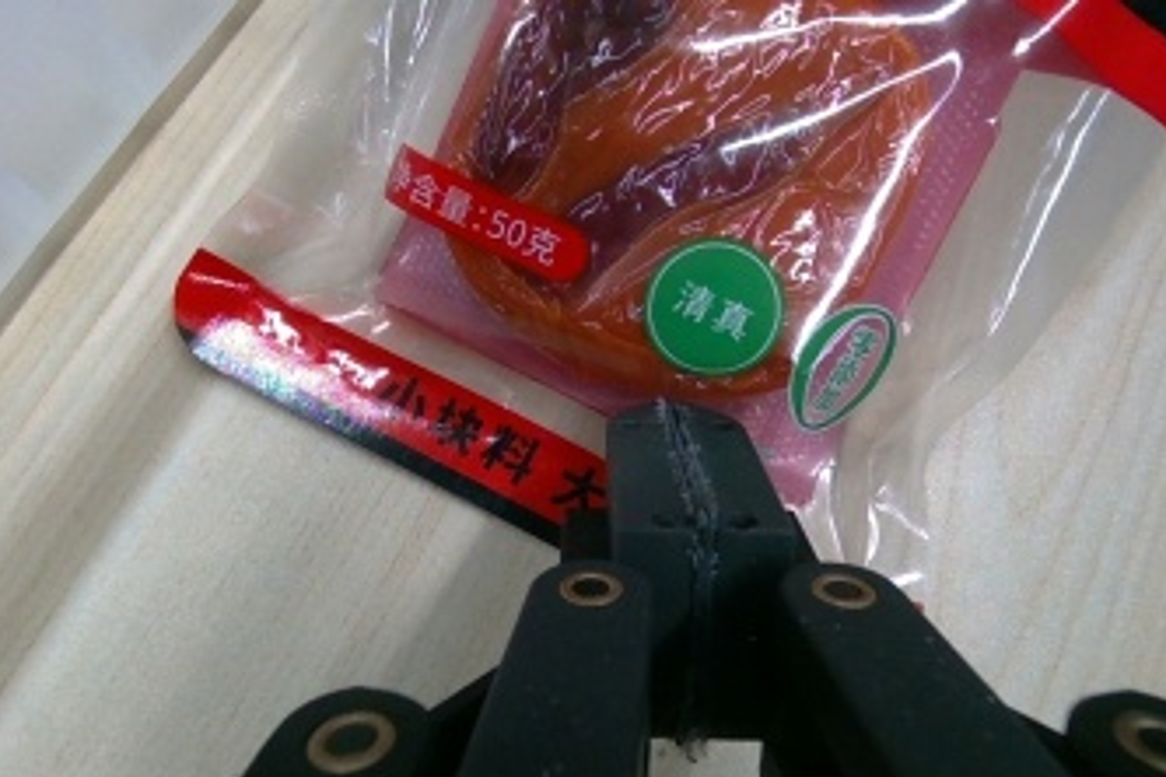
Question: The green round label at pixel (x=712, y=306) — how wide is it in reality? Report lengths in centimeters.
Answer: 1.6 cm

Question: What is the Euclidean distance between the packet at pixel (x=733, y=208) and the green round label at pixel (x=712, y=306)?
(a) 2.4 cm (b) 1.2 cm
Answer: (b) 1.2 cm

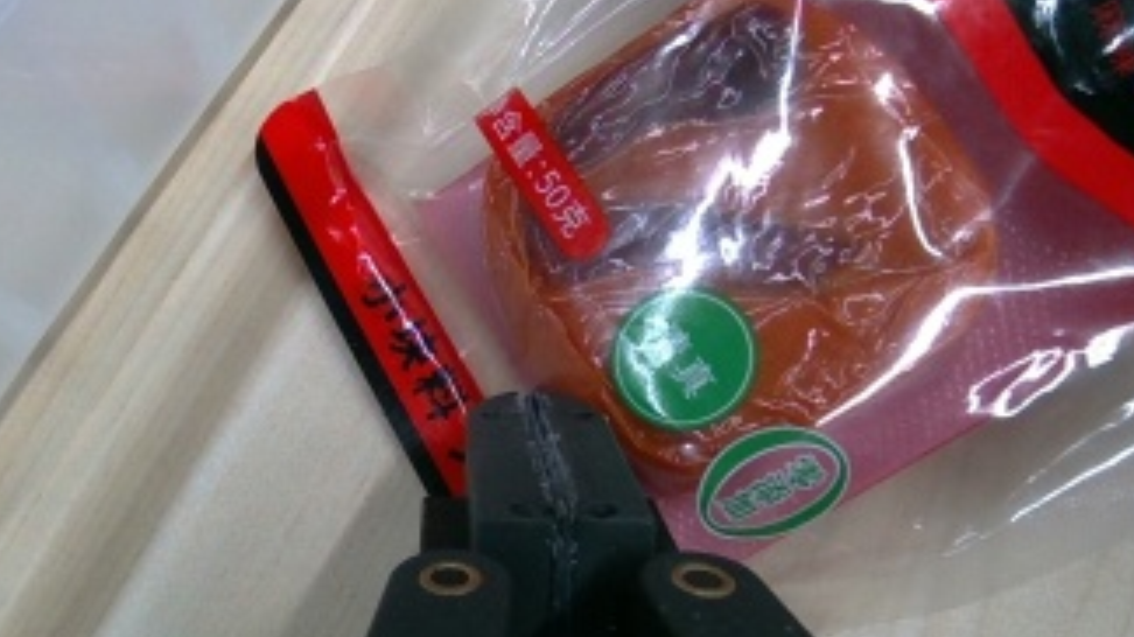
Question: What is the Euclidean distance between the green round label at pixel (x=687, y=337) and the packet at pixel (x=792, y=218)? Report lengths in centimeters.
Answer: 1.7 cm

